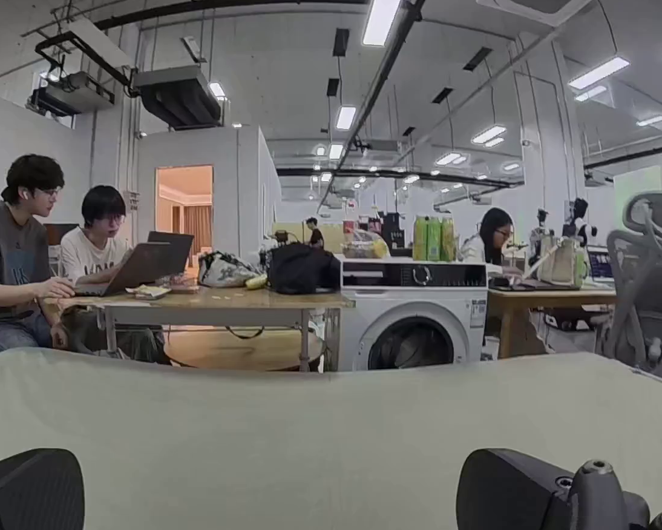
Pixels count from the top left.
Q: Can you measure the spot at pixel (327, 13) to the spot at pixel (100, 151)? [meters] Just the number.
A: 4.8
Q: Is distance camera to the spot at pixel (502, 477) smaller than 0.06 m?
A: no
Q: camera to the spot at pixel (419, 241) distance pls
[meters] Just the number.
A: 1.3
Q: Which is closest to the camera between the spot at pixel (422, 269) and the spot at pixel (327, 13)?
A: spot at pixel (422, 269)
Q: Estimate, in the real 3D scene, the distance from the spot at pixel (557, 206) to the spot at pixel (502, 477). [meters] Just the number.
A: 7.0
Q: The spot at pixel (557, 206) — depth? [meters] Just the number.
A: 5.6
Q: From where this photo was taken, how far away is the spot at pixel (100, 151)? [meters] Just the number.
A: 4.9
